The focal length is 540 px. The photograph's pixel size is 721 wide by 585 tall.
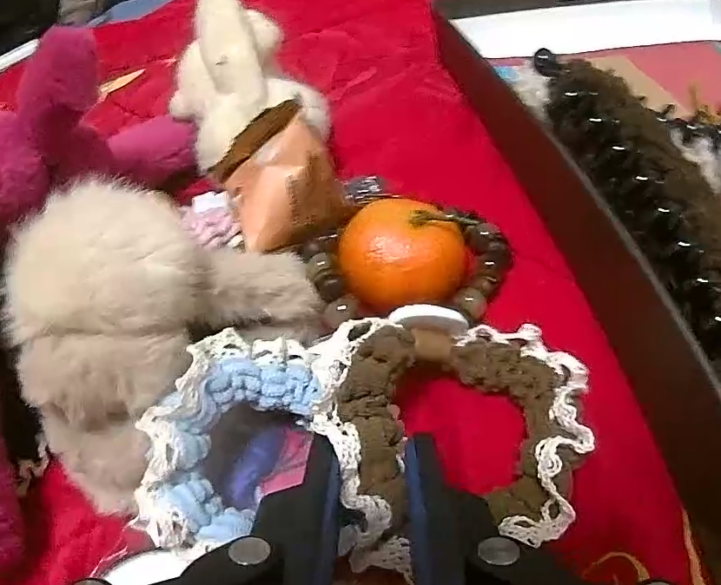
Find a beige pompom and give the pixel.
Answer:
(98, 279)

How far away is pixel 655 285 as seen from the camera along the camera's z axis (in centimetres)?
11.1

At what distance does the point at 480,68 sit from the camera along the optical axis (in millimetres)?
217

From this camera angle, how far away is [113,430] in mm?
119

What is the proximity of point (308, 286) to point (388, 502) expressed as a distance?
0.240 ft

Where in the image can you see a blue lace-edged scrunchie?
[237, 409]

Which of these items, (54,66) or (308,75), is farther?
(308,75)

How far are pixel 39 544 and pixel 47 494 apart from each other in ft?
0.059

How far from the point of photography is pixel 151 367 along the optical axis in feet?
0.385

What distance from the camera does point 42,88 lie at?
16.0 cm

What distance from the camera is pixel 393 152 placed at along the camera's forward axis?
245mm

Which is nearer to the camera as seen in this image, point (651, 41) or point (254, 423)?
point (254, 423)

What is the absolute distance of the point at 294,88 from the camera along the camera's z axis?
215 millimetres

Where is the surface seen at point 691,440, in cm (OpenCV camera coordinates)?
(7.6, 3.3, 10.2)

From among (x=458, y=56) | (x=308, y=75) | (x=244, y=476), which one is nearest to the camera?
(x=244, y=476)

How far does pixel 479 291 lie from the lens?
162 mm

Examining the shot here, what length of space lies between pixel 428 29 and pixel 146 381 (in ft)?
1.105

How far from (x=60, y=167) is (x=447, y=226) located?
146 mm

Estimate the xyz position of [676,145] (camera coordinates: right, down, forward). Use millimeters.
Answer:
(98, -47, 141)
